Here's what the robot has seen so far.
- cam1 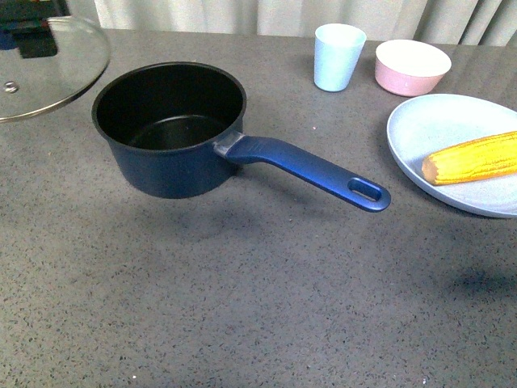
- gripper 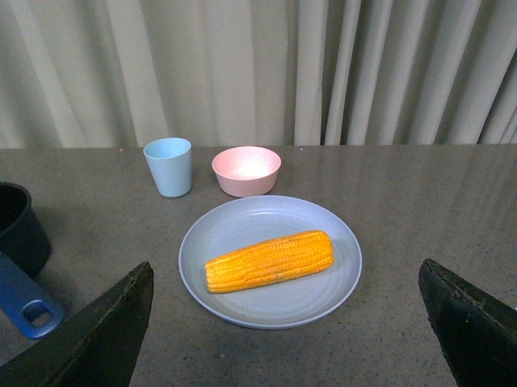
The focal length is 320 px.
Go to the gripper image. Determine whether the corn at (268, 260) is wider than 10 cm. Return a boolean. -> false
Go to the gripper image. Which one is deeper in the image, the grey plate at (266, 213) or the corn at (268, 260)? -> the grey plate
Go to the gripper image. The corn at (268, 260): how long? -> 15.0 cm
